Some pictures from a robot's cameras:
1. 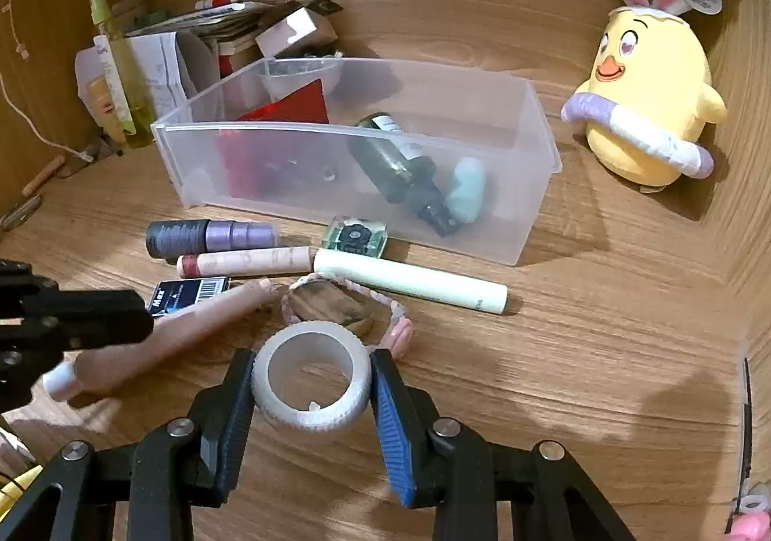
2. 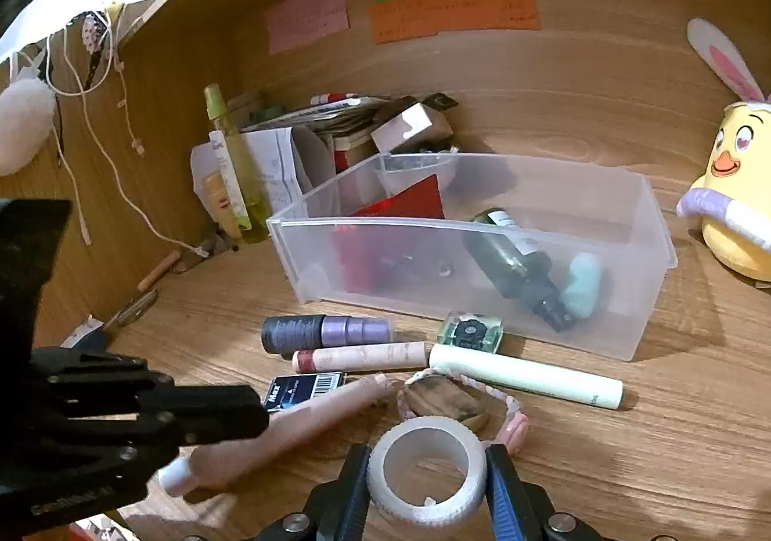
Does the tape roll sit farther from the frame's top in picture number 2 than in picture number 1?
yes
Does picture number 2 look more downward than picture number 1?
no
